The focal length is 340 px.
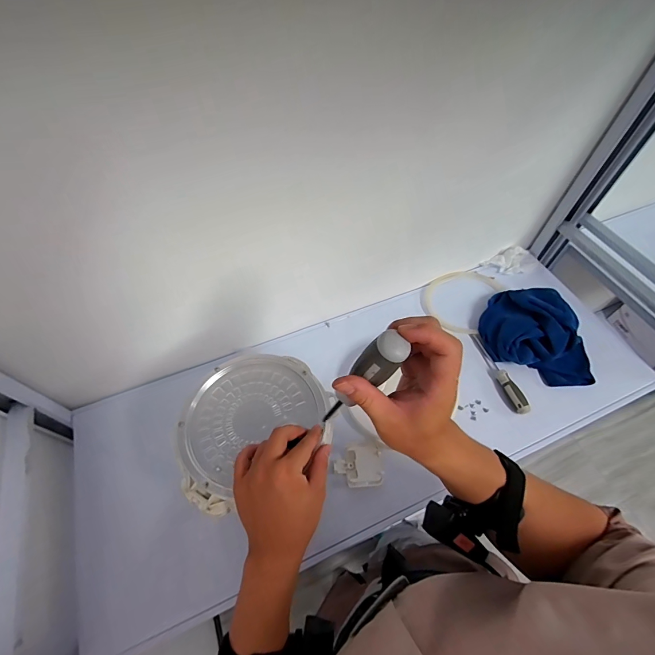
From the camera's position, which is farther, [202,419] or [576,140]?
[576,140]

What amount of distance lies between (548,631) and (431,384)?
6.93 inches

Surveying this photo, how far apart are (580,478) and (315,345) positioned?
1.716 meters

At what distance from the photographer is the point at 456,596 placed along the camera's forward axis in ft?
1.041

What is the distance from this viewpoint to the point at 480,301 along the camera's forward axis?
810 millimetres

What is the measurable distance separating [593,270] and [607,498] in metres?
1.404

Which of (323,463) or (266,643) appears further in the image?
(323,463)

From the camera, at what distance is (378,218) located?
699mm

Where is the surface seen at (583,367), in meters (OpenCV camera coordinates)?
(0.532, 0.084, 0.715)

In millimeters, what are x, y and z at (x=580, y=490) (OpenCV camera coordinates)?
(1259, 813, 1714)

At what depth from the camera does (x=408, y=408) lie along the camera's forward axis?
0.285 meters

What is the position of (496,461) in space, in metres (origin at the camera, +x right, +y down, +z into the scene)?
(0.170, 0.135, 0.345)

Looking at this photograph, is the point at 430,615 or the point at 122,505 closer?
the point at 430,615

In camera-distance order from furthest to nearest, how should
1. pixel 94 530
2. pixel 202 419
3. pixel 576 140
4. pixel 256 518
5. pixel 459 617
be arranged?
1. pixel 576 140
2. pixel 94 530
3. pixel 202 419
4. pixel 256 518
5. pixel 459 617

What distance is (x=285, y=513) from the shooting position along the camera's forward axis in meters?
0.343

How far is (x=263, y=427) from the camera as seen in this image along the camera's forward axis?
45.0 cm

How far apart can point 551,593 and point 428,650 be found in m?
0.105

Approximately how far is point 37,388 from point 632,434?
7.256ft

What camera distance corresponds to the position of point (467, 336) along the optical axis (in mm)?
762

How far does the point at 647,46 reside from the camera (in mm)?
559

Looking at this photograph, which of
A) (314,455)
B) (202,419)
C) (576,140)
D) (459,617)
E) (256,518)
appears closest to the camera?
(459,617)

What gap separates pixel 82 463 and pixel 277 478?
45.0 centimetres

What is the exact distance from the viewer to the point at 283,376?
487mm
